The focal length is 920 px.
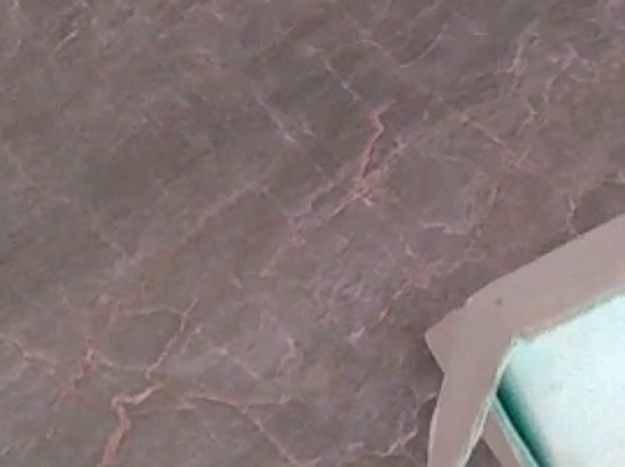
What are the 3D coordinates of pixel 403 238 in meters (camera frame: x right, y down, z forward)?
(0.025, 0.001, 0.252)

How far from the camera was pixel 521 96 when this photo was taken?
25.4cm

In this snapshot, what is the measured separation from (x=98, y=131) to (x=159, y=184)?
0.077ft

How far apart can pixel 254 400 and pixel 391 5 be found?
0.117 metres

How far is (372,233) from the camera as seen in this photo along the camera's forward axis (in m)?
0.253

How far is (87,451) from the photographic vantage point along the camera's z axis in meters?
0.255

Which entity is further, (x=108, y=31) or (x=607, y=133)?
(x=108, y=31)

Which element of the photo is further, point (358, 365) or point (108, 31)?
point (108, 31)

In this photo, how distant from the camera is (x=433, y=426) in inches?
9.31

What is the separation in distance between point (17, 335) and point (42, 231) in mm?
30

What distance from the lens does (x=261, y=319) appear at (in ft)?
0.833

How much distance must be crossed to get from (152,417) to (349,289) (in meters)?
0.064

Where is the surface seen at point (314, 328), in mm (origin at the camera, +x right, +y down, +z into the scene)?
(1, 26, 252)

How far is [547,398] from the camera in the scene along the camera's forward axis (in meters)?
0.142

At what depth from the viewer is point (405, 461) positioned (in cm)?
24.4

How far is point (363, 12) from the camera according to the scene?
262 millimetres

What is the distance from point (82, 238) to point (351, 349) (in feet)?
0.268

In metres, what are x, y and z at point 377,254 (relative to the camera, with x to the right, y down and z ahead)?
(0.018, 0.006, 0.252)

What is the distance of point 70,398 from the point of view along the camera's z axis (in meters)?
0.257

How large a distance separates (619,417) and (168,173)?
0.516ft
